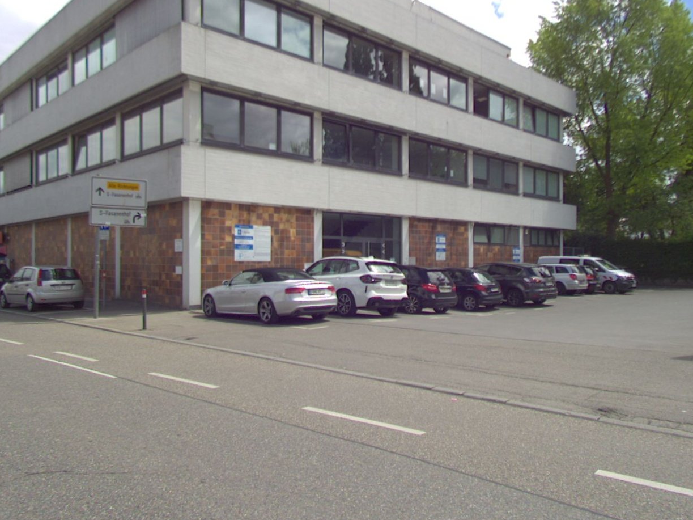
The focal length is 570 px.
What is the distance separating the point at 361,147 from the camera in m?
27.5

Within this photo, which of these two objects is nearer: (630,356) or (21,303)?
(630,356)

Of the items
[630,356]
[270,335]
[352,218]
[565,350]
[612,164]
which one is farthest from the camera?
[612,164]

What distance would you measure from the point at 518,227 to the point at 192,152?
21.2 m

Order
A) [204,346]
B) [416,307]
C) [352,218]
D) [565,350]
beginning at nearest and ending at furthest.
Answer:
1. [565,350]
2. [204,346]
3. [416,307]
4. [352,218]

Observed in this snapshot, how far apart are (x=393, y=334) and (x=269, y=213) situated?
368 inches

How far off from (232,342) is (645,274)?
1334 inches

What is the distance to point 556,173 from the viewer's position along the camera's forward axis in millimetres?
35897

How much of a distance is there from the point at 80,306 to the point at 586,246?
32480mm

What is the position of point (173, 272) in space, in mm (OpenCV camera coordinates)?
(-5577, 389, 18259)

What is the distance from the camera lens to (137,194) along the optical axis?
52.6 ft

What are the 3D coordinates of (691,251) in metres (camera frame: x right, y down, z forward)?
(21.29, -0.50, 34.92)

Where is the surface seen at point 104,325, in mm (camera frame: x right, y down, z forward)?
(-6193, 1623, 14480)

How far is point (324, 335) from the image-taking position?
464 inches

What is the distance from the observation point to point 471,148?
28.6 m

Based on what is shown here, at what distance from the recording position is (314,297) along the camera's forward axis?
45.0ft

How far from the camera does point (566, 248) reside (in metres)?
40.0

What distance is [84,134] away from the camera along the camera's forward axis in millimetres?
24604

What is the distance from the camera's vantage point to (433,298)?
1762cm

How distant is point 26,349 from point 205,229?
27.0 feet

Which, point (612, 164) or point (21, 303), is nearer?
point (21, 303)

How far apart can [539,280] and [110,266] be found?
1636cm

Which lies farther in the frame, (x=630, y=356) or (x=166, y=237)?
(x=166, y=237)
